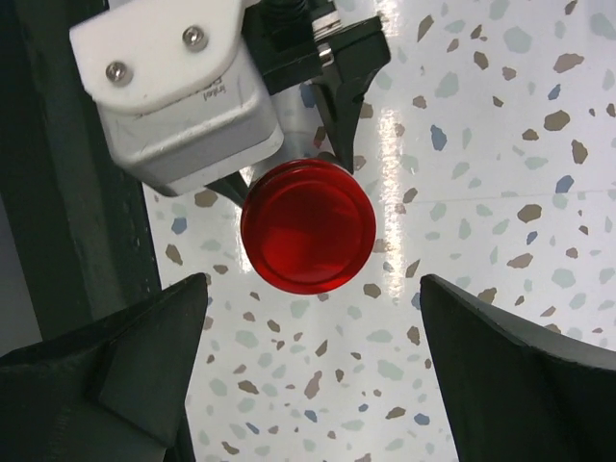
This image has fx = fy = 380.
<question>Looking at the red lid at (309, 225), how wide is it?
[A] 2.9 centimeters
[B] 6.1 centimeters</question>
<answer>B</answer>
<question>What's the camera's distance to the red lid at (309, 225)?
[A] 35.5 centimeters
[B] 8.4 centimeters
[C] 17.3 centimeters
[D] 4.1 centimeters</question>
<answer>C</answer>
